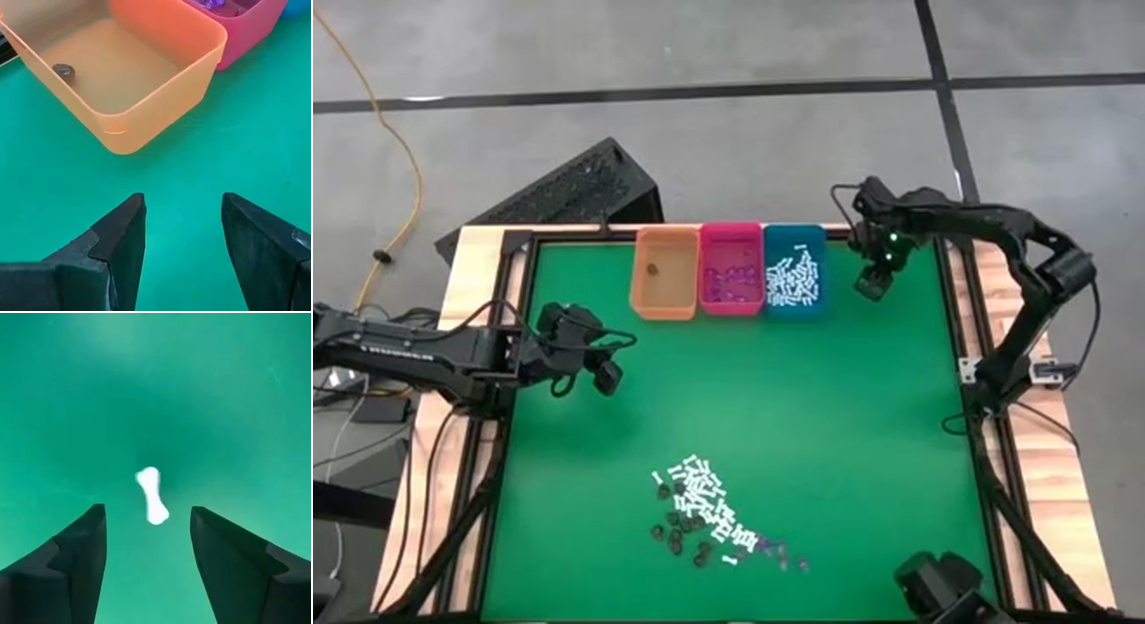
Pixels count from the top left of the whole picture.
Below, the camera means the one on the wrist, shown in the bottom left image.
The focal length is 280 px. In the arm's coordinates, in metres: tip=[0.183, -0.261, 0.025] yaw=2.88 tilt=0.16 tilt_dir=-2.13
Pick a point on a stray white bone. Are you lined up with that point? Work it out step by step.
Stray white bone: at (151, 495)
Where the gripper would land: (143, 503)
Error right in the picture: about 0.004 m
Error up in the picture: about 0.004 m
Picture right, in the arm's axes = (cos(yaw), sin(yaw)) = (cos(2.88), sin(2.88)) = (-0.966, 0.259)
Picture up, in the arm's axes = (-sin(yaw), cos(yaw)) = (-0.259, -0.966)
Move = error right * picture right + error up * picture up = 0.004 * (-0.966, 0.259) + 0.004 * (-0.259, -0.966) = (-0.005, -0.003) m
Target = tip + move = (0.183, -0.261) + (-0.005, -0.003) = (0.178, -0.264) m
Length of the move = sqrt((-0.005)^2 + (-0.003)^2) = 0.006 m
Lined up (within 0.02 m)? 0.006 < 0.02, so yes
